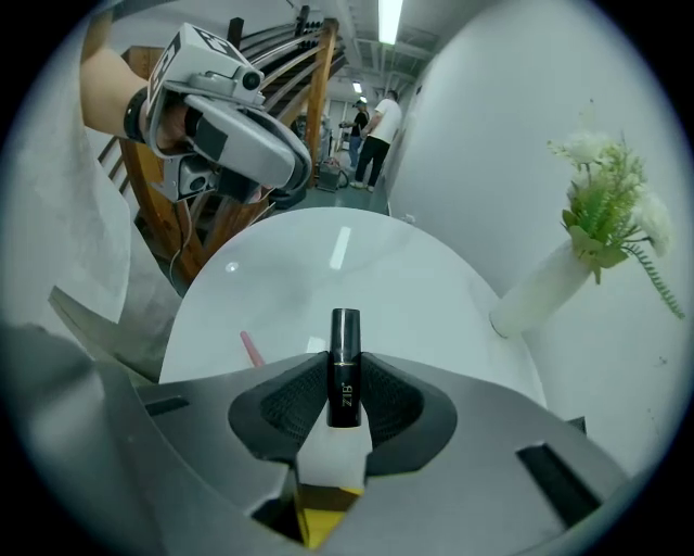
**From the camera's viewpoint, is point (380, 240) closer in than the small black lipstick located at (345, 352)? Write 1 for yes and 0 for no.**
0

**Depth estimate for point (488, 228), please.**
42.1 cm from the camera.

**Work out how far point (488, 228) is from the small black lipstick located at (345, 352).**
Roughly 59.4 cm in a straight line.

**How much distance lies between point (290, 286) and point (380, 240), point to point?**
About 19.5 cm, straight-line.

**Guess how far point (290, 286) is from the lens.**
21.3 cm or so.

